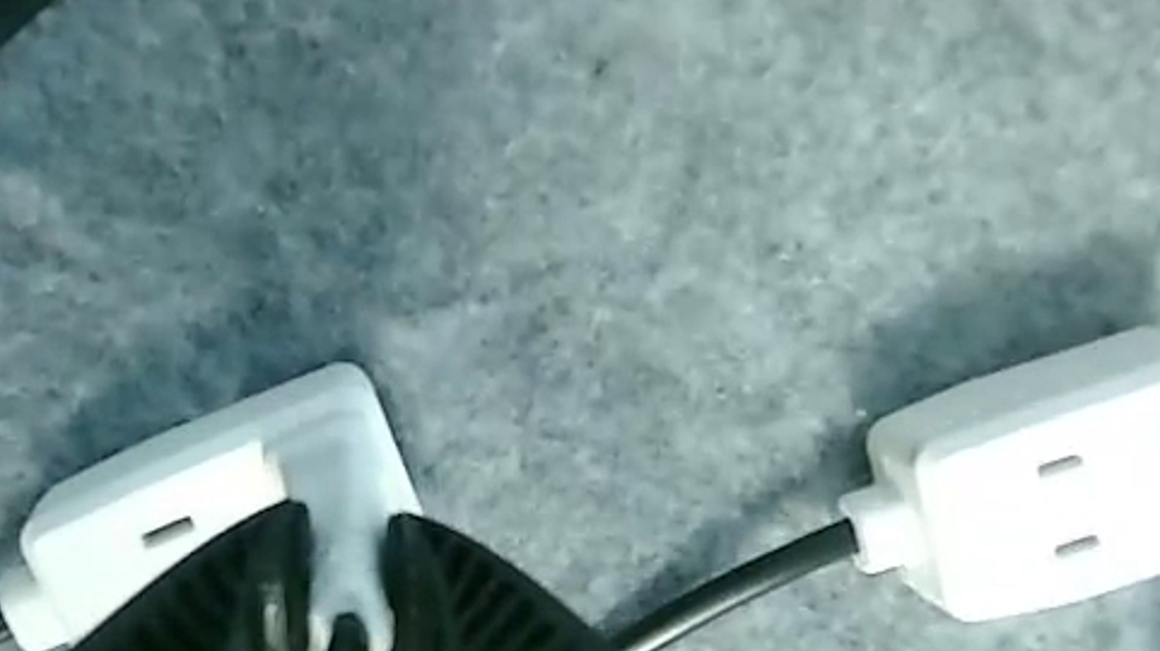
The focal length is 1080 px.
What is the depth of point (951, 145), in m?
0.131
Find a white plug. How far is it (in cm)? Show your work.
Pixel: (1021, 495)
Endpoints: (994, 374), (1062, 603)
Apparent span = √((1062 − 994)² + (603 − 374)²) = 239 px
True span ≈ 2.8 cm
Distance = focal length × true span ÷ apparent span = 1080 × 2.8 ÷ 239 = 12.7 cm
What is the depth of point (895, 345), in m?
0.136
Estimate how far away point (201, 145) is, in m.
0.126
